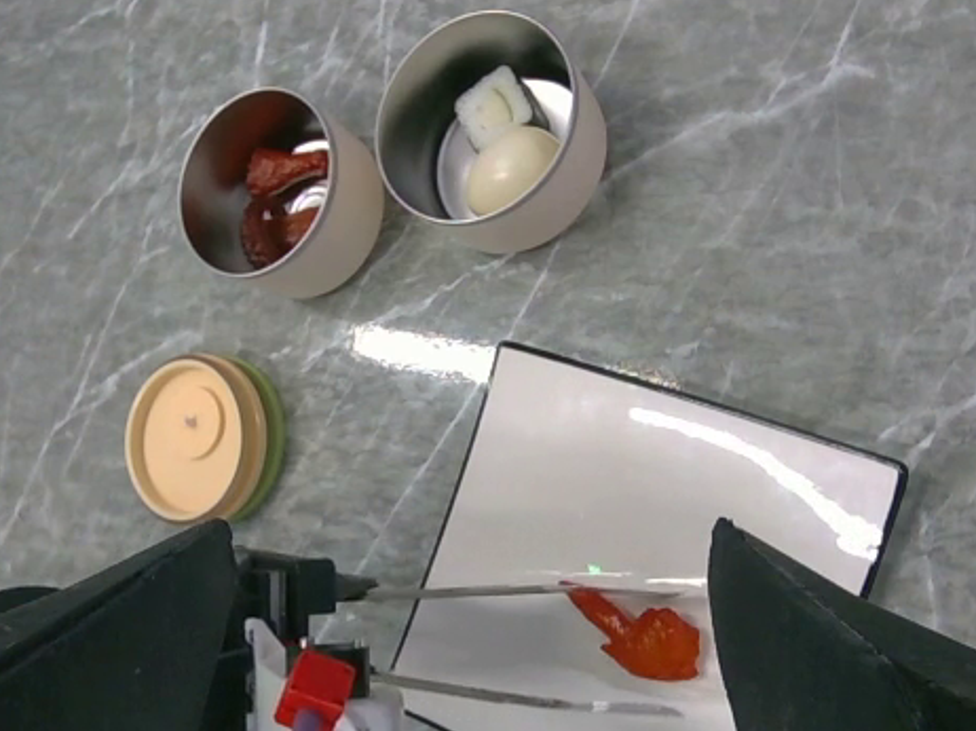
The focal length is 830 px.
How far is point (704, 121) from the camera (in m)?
0.445
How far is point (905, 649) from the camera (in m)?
0.088
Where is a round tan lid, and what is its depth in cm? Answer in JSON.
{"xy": [186, 427], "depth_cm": 54.0}
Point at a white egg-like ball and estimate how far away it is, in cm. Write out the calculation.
Position in the image: (510, 167)
Opposite edges: (468, 207), (543, 132)
Apparent size = √((543 − 468)² + (207 − 132)²) = 106 px
Actual size ≈ 5.6 cm
Depth = focal length × actual size / apparent size = 830 × 5.6 / 106 = 43.8 cm
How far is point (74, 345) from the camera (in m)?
0.632
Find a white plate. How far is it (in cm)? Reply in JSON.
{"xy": [598, 474], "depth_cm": 43.7}
